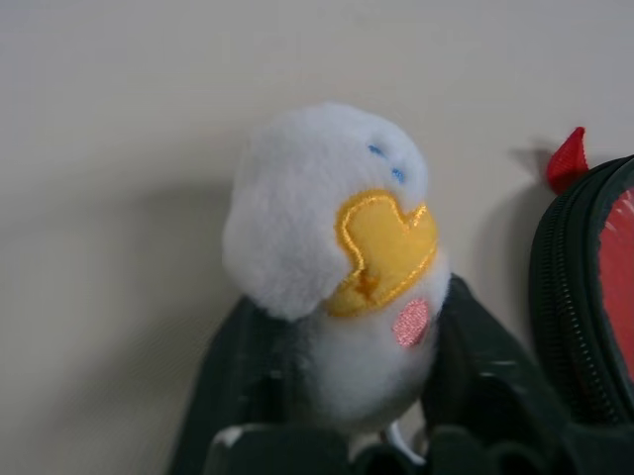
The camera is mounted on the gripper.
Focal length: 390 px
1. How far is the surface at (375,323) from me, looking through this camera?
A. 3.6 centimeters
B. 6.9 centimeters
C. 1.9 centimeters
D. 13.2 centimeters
B. 6.9 centimeters
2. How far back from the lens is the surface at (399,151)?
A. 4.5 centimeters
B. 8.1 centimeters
B. 8.1 centimeters
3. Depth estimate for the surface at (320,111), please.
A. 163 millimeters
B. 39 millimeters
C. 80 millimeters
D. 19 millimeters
C. 80 millimeters
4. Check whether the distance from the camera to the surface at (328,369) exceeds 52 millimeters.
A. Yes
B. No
A. Yes
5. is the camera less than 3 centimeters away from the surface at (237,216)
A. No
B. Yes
A. No
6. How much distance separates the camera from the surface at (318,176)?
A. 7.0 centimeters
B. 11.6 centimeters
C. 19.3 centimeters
A. 7.0 centimeters
